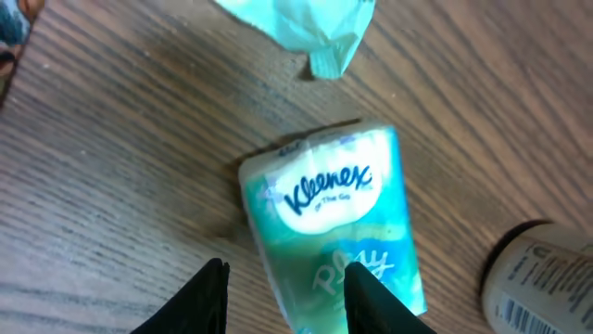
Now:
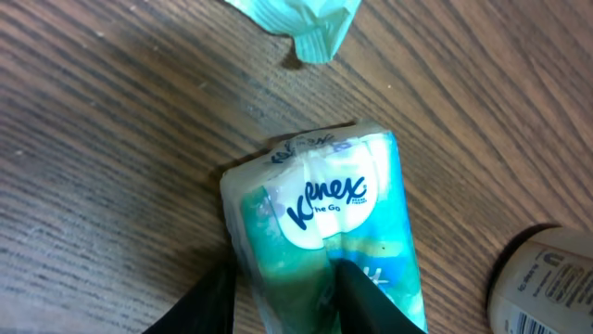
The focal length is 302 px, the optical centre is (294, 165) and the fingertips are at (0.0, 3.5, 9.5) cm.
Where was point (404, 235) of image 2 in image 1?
[404, 221]
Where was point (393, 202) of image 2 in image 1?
[395, 189]
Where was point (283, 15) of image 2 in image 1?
[301, 36]
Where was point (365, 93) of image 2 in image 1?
[371, 101]
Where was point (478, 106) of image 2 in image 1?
[476, 112]
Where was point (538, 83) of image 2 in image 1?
[534, 91]
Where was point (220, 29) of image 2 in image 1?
[246, 48]
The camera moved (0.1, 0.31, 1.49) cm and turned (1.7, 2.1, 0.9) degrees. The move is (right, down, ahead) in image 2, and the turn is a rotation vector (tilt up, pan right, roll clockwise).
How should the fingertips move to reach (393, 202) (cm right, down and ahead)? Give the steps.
In image 1: (395, 189)
Lens distortion: small
Without the rotation = (395, 189) rotated by (-1.7, -2.1, -0.9) degrees = (384, 196)
Shift in x = 384 - 393 = -9 px, too small to triangulate
Depth by eye ≈ 8.8 cm
Right of the camera = (x - centre x) · depth / focal length = (393 - 294) · 8.8 / 302 = 2.9 cm
Down from the camera = (y - centre y) · depth / focal length = (202 - 165) · 8.8 / 302 = 1.1 cm
From the fingertips = (right, down, depth) - fingertips = (2.9, 1.1, 8.8) - (0.0, 3.5, 9.5) = (2.9, -2.4, -0.7) cm
Would the fingertips close on that exact spot? no
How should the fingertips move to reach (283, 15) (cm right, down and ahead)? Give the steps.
In image 1: (301, 36)
Lens distortion: small
Without the rotation = (301, 36) rotated by (-1.7, -2.1, -0.9) degrees = (288, 46)
Shift in y = 46 - 15 = 31 px
Pixels from centre = 46 - 165 = -119 px
Depth = (focal length · move down - pixels from centre · move ahead) / shift = (302 · 0.31 - (-119) · 1.49) / 31 = (93.62 - (-177.31)) / 31 = 270.93 / 31 = 8.7 cm
Right of the camera = (x - centre x) · depth / focal length = (283 - 294) · 8.7 / 302 = -0.3 cm
Down from the camera = (y - centre y) · depth / focal length = (15 - 165) · 8.7 / 302 = -4.3 cm
From the fingertips = (right, down, depth) - fingertips = (-0.3, -4.3, 8.7) - (0.0, 3.5, 9.5) = (-0.3, -7.8, -0.8) cm
Would the fingertips close on that exact spot? no
